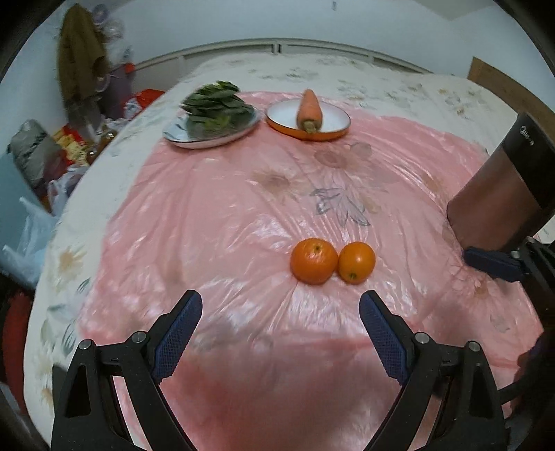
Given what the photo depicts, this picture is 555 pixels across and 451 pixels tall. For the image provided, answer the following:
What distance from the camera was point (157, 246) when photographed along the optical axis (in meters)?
0.210

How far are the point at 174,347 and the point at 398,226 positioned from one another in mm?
263

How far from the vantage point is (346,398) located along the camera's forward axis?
5.31 inches

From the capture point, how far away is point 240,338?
16.9 centimetres

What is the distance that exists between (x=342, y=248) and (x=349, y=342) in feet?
0.303

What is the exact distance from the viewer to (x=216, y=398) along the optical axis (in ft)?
0.442

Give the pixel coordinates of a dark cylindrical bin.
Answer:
[503,194]

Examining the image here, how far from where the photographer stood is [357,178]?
28.7 cm

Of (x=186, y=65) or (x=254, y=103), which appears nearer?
(x=254, y=103)

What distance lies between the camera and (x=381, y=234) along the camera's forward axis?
0.232m

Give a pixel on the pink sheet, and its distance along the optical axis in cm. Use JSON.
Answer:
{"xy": [214, 215], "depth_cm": 23.5}

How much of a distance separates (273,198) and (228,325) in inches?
5.97

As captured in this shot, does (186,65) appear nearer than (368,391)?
No

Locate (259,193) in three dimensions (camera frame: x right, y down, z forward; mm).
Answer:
(-24, -49, 256)

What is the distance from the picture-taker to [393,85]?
699 millimetres

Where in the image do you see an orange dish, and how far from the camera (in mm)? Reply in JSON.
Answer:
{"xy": [282, 118], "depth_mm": 365}

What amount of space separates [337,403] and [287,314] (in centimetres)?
9.6

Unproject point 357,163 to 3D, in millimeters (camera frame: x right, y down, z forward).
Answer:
(126, -112, 309)

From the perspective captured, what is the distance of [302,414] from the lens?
0.128 m

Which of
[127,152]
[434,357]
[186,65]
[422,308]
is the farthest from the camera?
[186,65]
